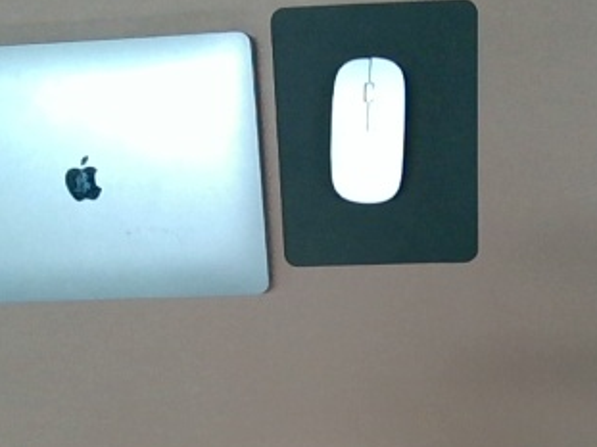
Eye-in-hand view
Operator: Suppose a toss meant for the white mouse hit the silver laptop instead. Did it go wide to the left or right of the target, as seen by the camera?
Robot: left
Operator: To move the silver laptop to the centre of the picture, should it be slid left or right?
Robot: right
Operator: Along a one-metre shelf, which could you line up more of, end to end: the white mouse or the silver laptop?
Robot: the white mouse
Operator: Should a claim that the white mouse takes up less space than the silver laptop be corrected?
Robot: no
